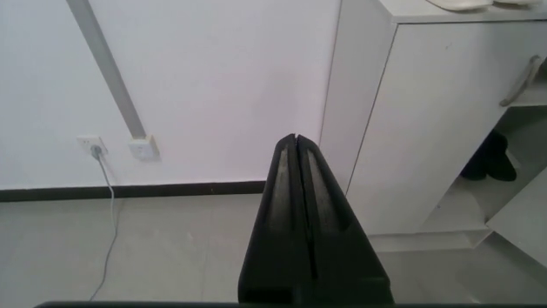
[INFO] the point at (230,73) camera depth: 68.6 centimetres
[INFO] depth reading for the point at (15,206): 97.6 centimetres
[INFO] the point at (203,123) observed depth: 78.6 centimetres
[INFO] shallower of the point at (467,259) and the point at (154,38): the point at (154,38)
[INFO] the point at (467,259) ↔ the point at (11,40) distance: 131.4 centimetres
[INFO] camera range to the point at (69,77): 67.5 centimetres
